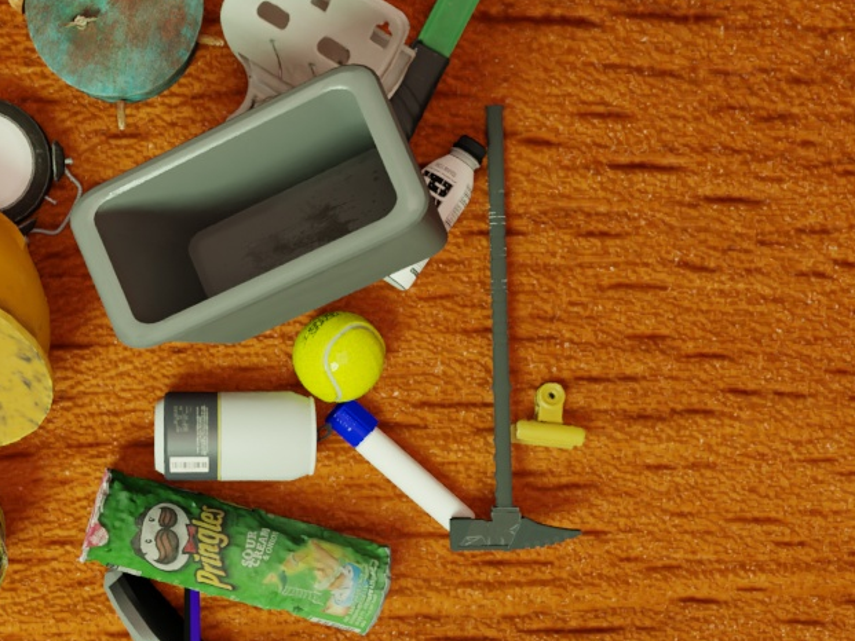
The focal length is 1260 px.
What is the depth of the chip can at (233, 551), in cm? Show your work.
Edges: (91, 513), (386, 593)
Physical span across the view: about 22.3 cm
Span in the image = sqrt((386 - 91)^2 + (593 - 513)^2) = 306 px
Depth = focal length * physical span / span in the image = 1260 * 22.3 / 306 = 91.8 cm
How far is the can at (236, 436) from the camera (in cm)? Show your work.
Edges: (153, 437), (318, 437)
Physical span across the view: about 11.9 cm
Span in the image = 318 - 153 = 165 px
Depth = focal length * physical span / span in the image = 1260 * 11.9 / 165 = 90.9 cm
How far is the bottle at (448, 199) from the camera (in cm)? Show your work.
Edges: (463, 135), (406, 290)
Physical span across the view: about 11.9 cm
Span in the image = sqrt((463 - 406)^2 + (290 - 135)^2) = 165 px
Depth = focal length * physical span / span in the image = 1260 * 11.9 / 165 = 90.9 cm
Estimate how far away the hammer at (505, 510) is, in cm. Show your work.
Edges: (485, 109), (564, 542)
Physical span across the view: about 32.2 cm
Span in the image = sqrt((564 - 485)^2 + (542 - 109)^2) = 440 px
Depth = focal length * physical span / span in the image = 1260 * 32.2 / 440 = 92.2 cm
